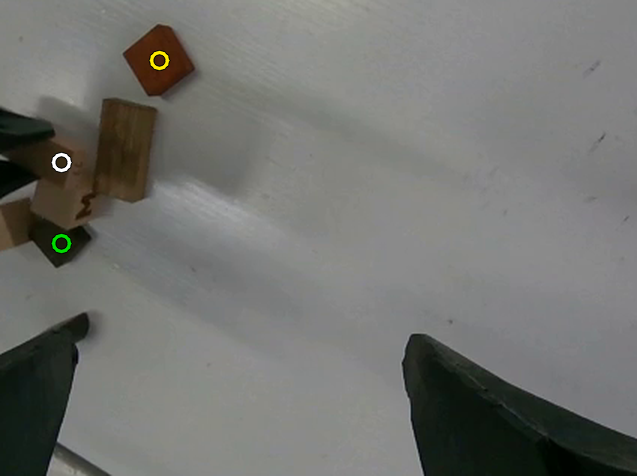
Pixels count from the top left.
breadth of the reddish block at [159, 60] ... 3.3 centimetres
